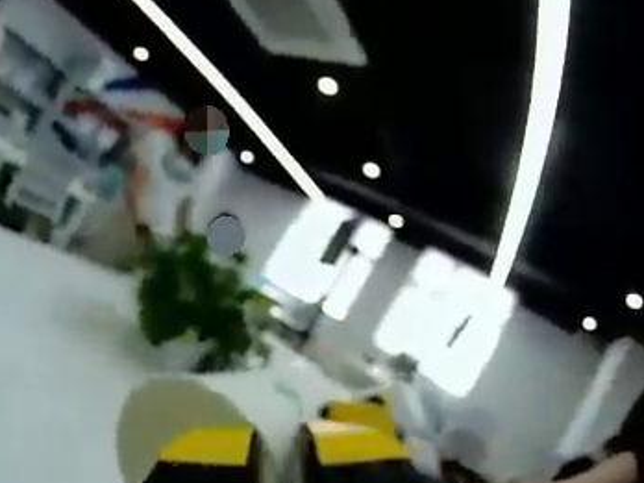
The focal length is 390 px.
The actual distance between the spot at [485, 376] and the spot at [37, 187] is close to 529 centimetres.
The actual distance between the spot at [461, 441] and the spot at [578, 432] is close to 169 centimetres.
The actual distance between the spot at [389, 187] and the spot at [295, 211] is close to 166 centimetres.
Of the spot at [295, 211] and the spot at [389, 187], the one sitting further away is the spot at [295, 211].
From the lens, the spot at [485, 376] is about 466 centimetres away.
